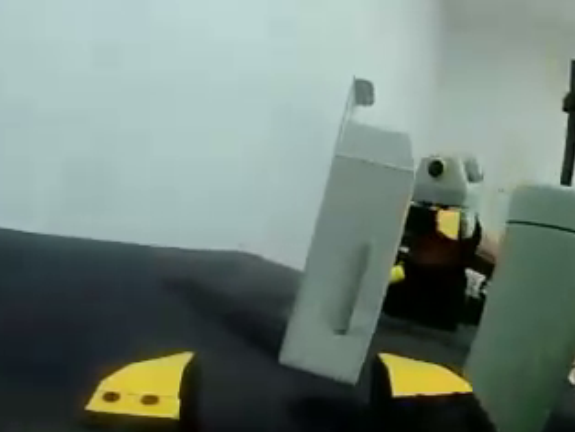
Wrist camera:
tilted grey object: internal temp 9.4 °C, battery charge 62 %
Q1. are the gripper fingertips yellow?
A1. Yes, both fingertips are yellow.

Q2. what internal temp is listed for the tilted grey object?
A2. 9.4 °C

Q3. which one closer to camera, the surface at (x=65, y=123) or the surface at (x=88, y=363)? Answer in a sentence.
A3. Of the surface at (x=65, y=123) and the surface at (x=88, y=363), nearest the camera position is the surface at (x=88, y=363).

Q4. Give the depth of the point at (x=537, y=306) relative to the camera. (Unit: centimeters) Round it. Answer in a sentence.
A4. The estimated depth of the point at (x=537, y=306) from the camera is 15 centimeters.

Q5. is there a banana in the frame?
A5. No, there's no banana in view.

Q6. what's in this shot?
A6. A wrist-camera view with two yellow-tipped gripper fingers at the bottom, a tilted grey box-like object in front of them, a green rounded object at the right, and some grey, black and yellow equipment behind, on a dark surface by a pale wall.

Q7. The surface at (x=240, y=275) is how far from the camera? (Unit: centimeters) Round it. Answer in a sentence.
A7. Looking through the camera, the surface at (x=240, y=275) is about 63 centimeters away.

